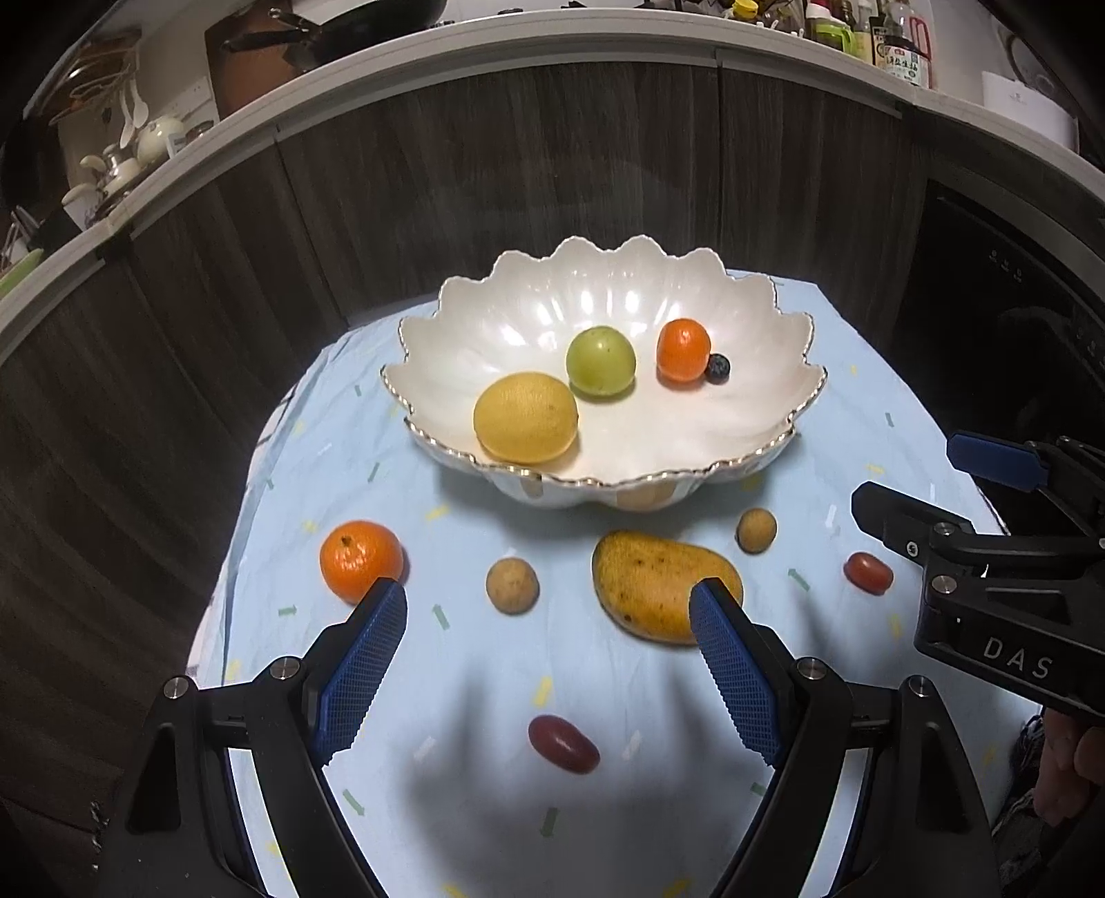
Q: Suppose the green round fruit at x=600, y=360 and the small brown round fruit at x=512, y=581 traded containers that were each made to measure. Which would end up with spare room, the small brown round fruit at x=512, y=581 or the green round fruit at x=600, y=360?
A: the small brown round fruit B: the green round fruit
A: A
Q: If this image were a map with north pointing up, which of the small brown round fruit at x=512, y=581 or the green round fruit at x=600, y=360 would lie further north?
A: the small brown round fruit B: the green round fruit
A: B
